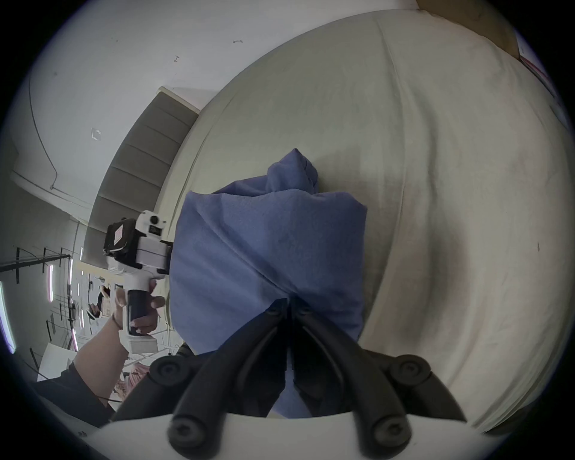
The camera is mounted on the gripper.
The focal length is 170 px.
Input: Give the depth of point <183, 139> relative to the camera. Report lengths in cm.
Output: about 85.0 cm
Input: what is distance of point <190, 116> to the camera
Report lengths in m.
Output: about 0.872 m
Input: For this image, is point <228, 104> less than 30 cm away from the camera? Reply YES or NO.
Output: NO
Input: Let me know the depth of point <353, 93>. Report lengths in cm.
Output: about 14.6 cm
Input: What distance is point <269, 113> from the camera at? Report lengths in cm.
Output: about 23.6 cm
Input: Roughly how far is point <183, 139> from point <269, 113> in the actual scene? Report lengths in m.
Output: about 0.963 m
